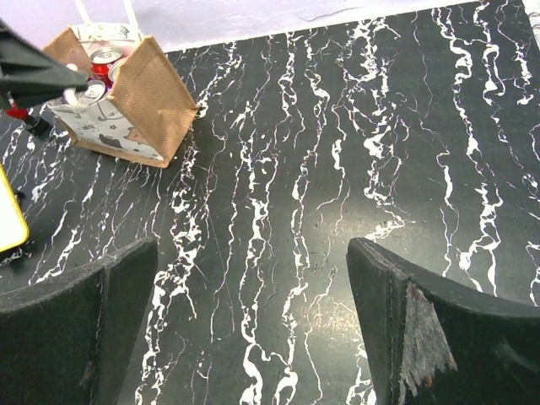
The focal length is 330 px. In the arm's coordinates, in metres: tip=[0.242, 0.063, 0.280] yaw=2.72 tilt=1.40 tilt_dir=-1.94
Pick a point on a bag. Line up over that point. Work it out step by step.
Bag: at (139, 124)
Where the gripper would land: (326, 332)
Gap right in the picture ~ -0.234 m
Gap up in the picture ~ 0.287 m
Picture right, in the arm's axes = (cos(yaw), sin(yaw)) = (cos(2.72), sin(2.72)) = (-0.912, 0.409)
Picture up, in the arm's axes = (-sin(yaw), cos(yaw)) = (-0.409, -0.912)
Move = gap right * picture right + gap up * picture up = -0.234 * (-0.912, 0.409) + 0.287 * (-0.409, -0.912) = (0.096, -0.357) m
Goal = tip + move = (0.242, 0.063) + (0.096, -0.357) = (0.338, -0.294) m
Distance to move = sqrt(0.096**2 + (-0.357)**2) = 0.370 m
Lined up before the move (within 0.02 m)? 0.370 >= 0.02, so no
